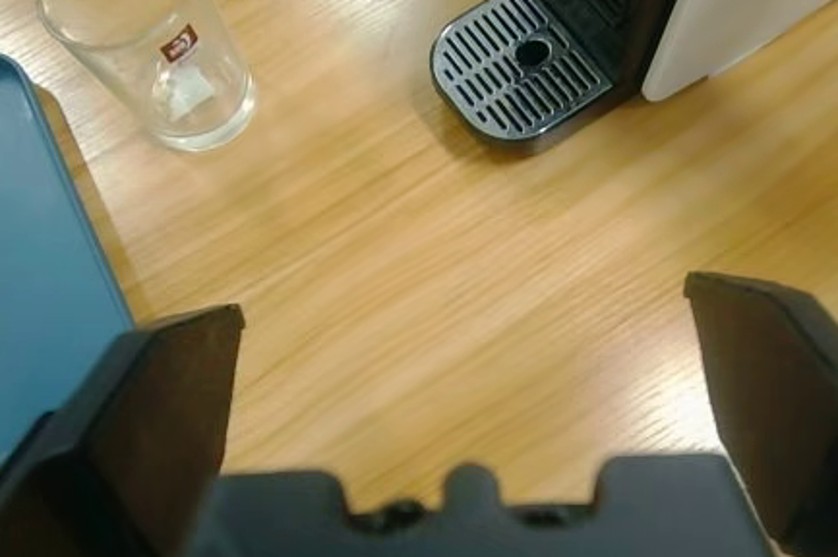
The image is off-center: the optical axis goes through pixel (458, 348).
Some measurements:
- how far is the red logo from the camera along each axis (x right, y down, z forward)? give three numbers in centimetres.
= (-12.3, -13.8, 25.8)
